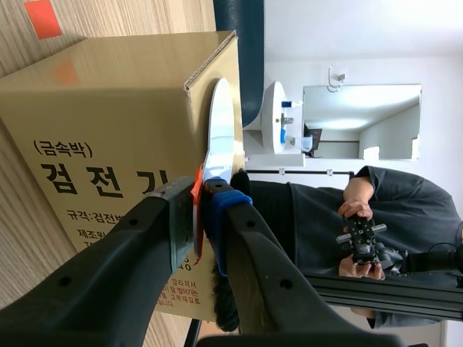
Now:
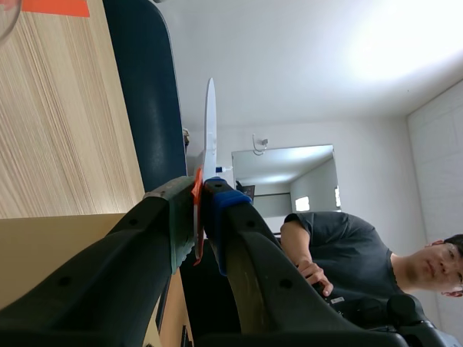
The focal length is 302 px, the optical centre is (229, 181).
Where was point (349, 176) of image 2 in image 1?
[434, 126]
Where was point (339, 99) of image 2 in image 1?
[443, 31]
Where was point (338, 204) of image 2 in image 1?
[414, 156]
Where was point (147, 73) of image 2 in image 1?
out of view
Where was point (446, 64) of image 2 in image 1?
out of view
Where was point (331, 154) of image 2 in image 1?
[417, 99]
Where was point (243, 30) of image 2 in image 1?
out of view
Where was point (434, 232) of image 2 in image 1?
out of view
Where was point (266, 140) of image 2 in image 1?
[343, 76]
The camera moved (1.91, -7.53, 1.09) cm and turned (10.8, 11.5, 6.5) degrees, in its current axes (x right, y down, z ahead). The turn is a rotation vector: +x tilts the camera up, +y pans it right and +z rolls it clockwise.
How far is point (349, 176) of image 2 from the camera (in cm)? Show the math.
In image 1: (434, 126)
Lens distortion: small
Corrected for the turn = (434, 126) rotated by (-10.8, -11.5, -6.5) degrees = (349, 169)
Parallax in y = 169 − 176 = -7 px, too small to triangulate
Depth ≈ 284.1 cm
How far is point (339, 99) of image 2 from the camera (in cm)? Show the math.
In image 1: (443, 31)
Lens distortion: small
Corrected for the turn = (443, 31) rotated by (-10.8, -11.5, -6.5) degrees = (340, 92)
Parallax in y = 92 − 99 = -7 px, too small to triangulate
Depth ≈ 243.0 cm
